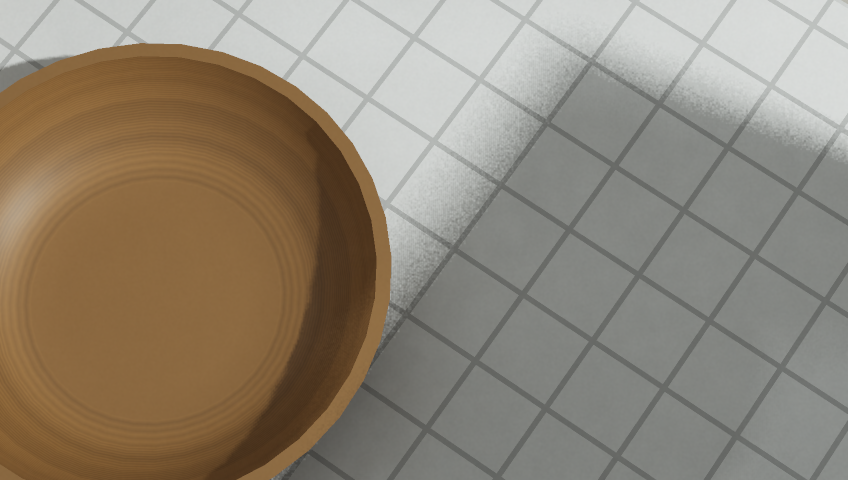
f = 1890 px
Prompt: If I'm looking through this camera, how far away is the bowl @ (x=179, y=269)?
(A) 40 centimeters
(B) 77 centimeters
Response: A

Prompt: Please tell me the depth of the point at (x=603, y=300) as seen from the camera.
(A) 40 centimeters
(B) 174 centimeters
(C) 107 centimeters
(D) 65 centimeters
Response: A

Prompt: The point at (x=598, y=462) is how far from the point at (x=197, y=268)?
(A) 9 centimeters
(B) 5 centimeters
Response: A

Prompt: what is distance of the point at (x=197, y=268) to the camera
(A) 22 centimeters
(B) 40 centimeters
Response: B

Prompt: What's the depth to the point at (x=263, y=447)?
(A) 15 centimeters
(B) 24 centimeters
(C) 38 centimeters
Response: C

